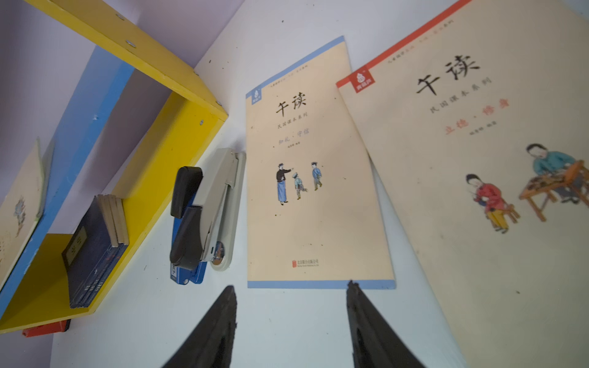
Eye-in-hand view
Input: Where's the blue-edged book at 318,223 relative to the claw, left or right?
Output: That's right.
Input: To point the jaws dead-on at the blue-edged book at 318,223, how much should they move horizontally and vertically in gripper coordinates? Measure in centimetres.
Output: Shift 2.9 centimetres to the right and 4.2 centimetres down.
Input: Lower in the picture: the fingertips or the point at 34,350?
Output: In the picture, the point at 34,350 appears lower than the fingertips.
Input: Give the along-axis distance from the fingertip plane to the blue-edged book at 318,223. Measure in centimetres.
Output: About 10.7 centimetres, forward only.
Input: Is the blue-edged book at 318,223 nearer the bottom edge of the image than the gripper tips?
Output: No.
